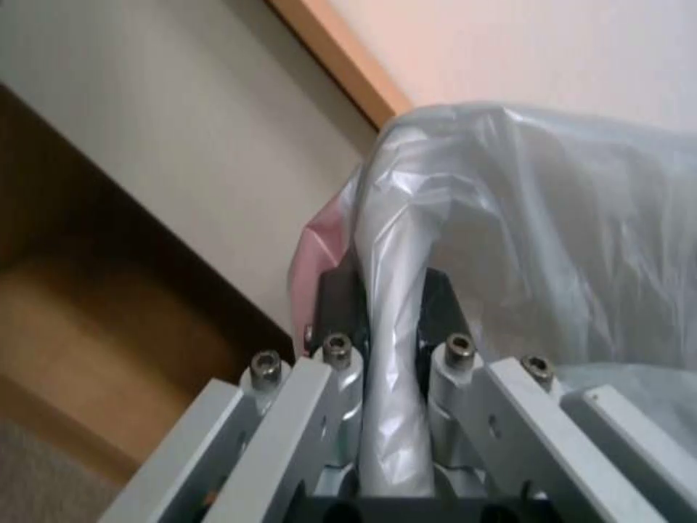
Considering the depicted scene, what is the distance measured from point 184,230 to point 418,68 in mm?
398

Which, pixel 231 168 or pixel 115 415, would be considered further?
pixel 115 415

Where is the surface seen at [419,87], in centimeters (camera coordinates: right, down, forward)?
(10.7, -19.6, 53.8)

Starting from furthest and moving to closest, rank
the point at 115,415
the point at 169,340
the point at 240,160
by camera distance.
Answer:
1. the point at 169,340
2. the point at 115,415
3. the point at 240,160

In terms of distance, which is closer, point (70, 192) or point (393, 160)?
point (393, 160)

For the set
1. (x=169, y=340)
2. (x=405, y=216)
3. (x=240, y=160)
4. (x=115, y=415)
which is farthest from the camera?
(x=169, y=340)

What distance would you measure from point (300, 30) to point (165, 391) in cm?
38.8

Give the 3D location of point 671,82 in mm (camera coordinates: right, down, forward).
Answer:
(482, -198, 524)

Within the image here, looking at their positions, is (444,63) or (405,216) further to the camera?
(444,63)

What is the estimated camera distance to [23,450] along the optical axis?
0.371 metres

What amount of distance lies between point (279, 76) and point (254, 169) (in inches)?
2.03

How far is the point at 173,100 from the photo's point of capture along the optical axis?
236 millimetres

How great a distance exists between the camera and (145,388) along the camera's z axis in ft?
1.408

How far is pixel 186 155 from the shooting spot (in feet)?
0.817

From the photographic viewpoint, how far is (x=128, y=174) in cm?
25.6

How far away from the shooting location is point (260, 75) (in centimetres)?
22.9

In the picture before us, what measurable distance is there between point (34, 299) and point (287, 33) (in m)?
0.393

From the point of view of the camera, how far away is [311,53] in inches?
8.68

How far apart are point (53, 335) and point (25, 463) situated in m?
0.100

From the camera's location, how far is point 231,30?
0.721ft

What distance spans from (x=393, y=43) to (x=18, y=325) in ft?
1.736

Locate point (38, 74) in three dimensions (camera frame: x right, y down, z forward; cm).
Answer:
(-20.7, -9.3, 23.5)

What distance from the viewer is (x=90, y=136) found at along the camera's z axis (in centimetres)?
24.7
